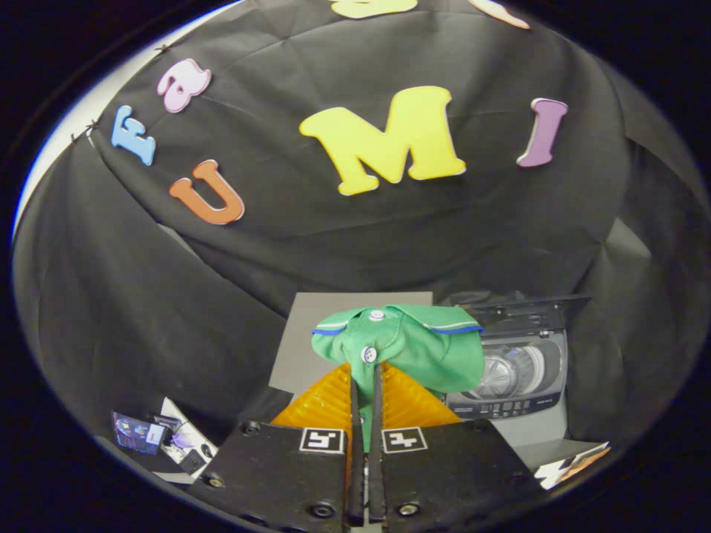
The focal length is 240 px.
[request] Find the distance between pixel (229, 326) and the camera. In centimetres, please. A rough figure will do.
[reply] Its depth is about 113 centimeters.
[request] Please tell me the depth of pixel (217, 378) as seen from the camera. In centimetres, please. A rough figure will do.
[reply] The depth is 105 centimeters.
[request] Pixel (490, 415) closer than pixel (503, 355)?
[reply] yes
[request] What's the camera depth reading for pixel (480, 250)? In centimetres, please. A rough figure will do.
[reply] The camera is 84 centimeters from pixel (480, 250).
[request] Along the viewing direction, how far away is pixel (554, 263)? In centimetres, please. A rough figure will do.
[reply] Its depth is about 74 centimeters.
